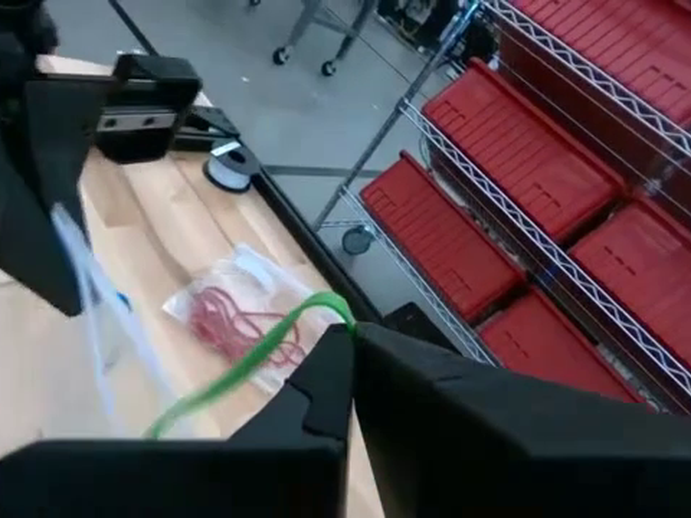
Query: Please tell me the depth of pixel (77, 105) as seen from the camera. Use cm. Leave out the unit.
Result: 16.2
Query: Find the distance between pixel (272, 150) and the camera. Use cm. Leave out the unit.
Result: 239.7
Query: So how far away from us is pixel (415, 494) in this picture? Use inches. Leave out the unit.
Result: 2.6
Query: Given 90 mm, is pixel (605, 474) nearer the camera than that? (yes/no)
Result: yes
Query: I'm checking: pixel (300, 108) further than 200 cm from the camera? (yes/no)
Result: yes
